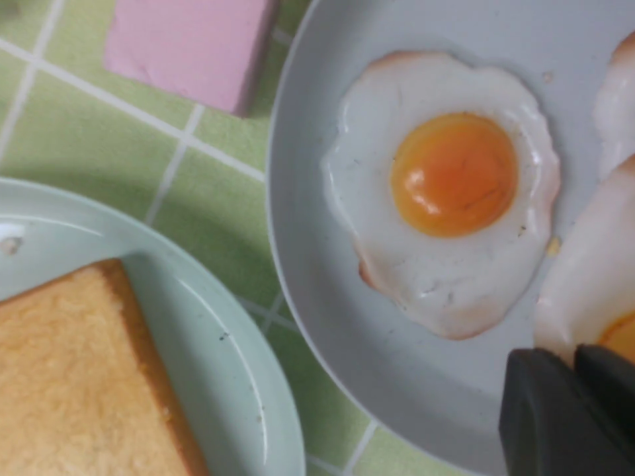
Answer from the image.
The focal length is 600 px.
[request] Could you estimate how far pixel (77, 452) is from the camera, in mm? Just the number.
[reply] 185
[request] Of the two, pixel (239, 39) and pixel (60, 23), which is closest to the camera?
[reply] pixel (239, 39)
[request] How far does the camera sit from pixel (382, 162), in mm? Just the number.
[reply] 184
[request] Hey, which is nearer the camera, pixel (561, 436) or pixel (631, 143)?
[reply] pixel (561, 436)
[request] Report the point-to-point distance between pixel (508, 38) and pixel (77, 452). I need it in mm. Just the number.
[reply] 182
[request] how far between pixel (631, 143) and pixel (60, 23)
I need it in mm. Just the number.
[reply] 175
